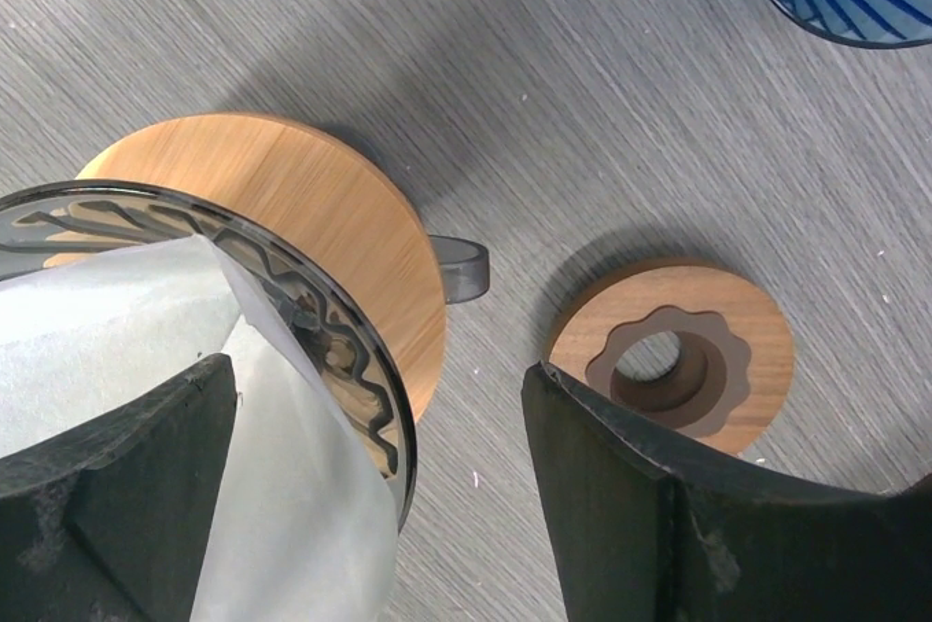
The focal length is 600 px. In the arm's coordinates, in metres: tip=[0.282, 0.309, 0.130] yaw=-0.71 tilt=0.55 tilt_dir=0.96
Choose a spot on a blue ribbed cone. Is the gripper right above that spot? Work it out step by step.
Blue ribbed cone: pixel (870, 4)
Going straight down, the gripper lands at: (383, 340)
Error right in the picture ≈ 0.132 m
Error up in the picture ≈ 0.089 m
Picture right, in the arm's axes = (cos(yaw), sin(yaw)) = (cos(-0.71), sin(-0.71)) = (0.758, -0.652)
Picture up, in the arm's axes = (-sin(yaw), cos(yaw)) = (0.652, 0.758)
Move = error right × picture right + error up × picture up = 0.132 × (0.758, -0.652) + 0.089 × (0.652, 0.758) = (0.158, -0.019) m
New position = tip + move = (0.282, 0.309) + (0.158, -0.019) = (0.440, 0.290) m
Distance to move = √(0.158² + (-0.019)²) = 0.159 m
Lined up (within 0.02 m)? 0.159 ≥ 0.02, so no
